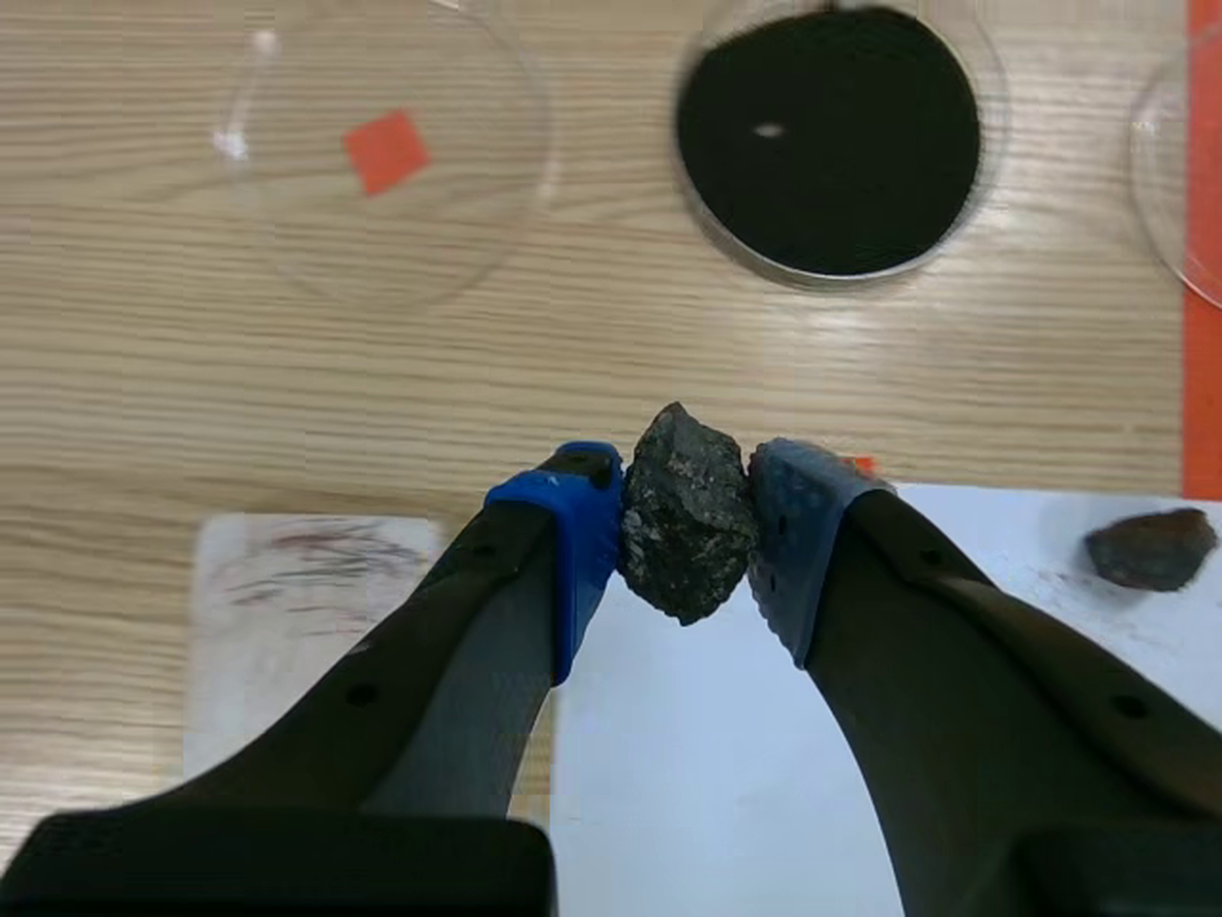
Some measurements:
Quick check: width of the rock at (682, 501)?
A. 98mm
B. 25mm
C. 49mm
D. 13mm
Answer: B
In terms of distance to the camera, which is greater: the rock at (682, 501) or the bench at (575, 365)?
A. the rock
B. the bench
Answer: B
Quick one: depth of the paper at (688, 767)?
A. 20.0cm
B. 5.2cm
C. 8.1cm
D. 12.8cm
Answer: A
